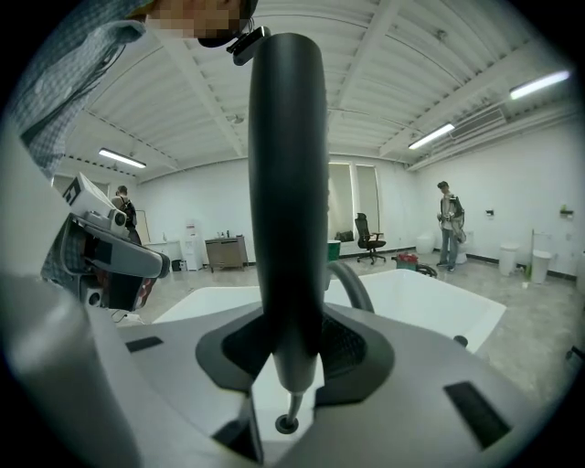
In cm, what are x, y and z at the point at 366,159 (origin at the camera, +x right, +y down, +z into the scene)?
(233.2, -237.3, 384.6)

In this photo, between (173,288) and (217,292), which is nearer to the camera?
(217,292)

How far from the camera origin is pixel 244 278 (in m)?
2.787

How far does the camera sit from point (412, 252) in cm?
351.1

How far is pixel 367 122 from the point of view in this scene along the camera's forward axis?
2.388 meters

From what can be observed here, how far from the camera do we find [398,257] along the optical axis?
6.341 feet

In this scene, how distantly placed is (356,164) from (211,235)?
4.828 metres

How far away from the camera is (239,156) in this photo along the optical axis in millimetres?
3294

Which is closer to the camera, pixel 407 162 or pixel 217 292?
pixel 217 292

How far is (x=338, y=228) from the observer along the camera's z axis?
399.2cm

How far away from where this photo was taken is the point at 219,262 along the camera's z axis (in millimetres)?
3163

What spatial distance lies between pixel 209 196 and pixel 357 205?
171.03 inches

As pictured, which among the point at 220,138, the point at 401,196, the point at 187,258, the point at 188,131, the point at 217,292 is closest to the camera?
the point at 217,292

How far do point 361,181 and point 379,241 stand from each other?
2.001m

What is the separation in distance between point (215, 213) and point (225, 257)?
50.79 inches

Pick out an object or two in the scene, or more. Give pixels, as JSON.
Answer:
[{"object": "person", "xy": [448, 224]}]

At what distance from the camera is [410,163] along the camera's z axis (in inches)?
141.82

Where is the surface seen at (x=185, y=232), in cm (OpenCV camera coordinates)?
(-307.3, -1.5, 329.6)
